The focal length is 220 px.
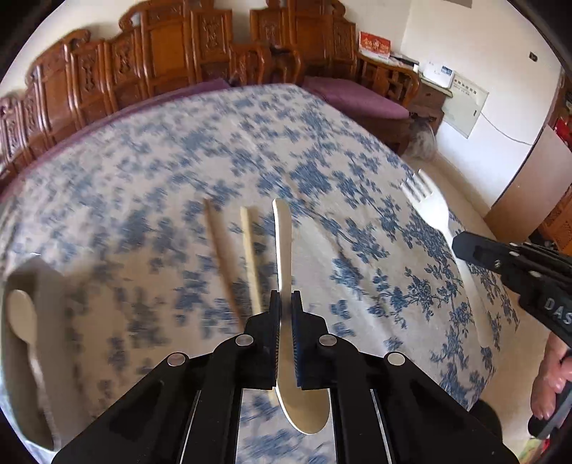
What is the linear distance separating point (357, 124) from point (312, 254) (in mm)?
348

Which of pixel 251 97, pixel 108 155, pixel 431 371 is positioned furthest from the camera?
pixel 251 97

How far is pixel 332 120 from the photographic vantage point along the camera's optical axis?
39.8 cm

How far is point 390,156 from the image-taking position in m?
0.338

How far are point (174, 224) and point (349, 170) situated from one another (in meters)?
0.243

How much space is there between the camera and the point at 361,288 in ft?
0.629

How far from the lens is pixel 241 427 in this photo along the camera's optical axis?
0.118 metres

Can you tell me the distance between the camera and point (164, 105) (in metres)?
0.433

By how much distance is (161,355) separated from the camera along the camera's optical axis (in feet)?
0.465

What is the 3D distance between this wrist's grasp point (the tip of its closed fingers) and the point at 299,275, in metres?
0.066

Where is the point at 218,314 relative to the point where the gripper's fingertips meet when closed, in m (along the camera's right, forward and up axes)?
(-0.055, 0.039, -0.024)

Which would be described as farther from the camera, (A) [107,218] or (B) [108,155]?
(B) [108,155]

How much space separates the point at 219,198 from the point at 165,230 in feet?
0.235

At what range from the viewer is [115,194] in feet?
0.783

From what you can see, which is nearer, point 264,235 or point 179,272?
point 179,272

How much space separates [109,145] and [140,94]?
2.627 feet

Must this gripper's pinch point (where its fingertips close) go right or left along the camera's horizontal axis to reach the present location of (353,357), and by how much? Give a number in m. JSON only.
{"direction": "right", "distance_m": 0.024}

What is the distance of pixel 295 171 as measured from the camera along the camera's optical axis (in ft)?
0.922

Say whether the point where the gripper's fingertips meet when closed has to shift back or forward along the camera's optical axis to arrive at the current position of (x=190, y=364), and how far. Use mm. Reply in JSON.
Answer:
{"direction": "back", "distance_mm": 65}

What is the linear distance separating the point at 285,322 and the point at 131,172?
32.2 centimetres

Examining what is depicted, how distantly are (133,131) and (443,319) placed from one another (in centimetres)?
61.8

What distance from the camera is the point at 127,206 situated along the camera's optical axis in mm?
228

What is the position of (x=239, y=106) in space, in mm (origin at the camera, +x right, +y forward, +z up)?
(-102, 411, 302)

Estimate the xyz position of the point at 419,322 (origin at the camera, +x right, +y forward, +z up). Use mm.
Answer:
(129, 174, -77)

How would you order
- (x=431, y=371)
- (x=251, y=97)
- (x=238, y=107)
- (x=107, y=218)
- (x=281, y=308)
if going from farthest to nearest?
1. (x=251, y=97)
2. (x=238, y=107)
3. (x=107, y=218)
4. (x=431, y=371)
5. (x=281, y=308)

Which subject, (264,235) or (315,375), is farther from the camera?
(264,235)

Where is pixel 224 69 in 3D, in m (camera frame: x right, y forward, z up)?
(-0.325, 0.858, 0.921)
